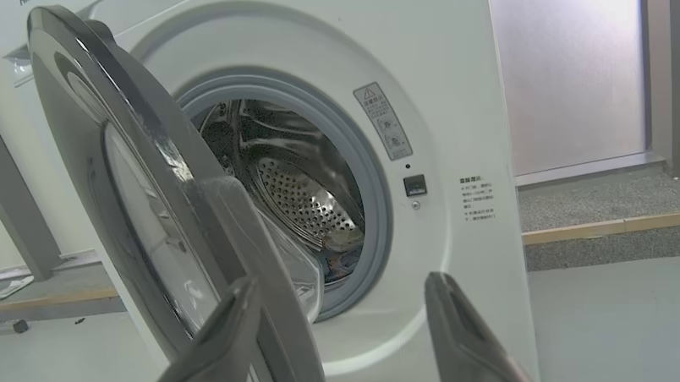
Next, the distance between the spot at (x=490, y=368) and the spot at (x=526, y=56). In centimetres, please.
About 135 cm, straight-line.

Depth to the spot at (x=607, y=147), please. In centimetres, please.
Maybe 127 cm.

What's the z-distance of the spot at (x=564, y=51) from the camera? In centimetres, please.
The spot at (x=564, y=51) sits about 122 cm away.

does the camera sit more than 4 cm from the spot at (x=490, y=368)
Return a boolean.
true

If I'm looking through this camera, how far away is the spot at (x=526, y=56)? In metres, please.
I'd say 1.25 m.

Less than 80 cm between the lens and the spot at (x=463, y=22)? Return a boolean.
true

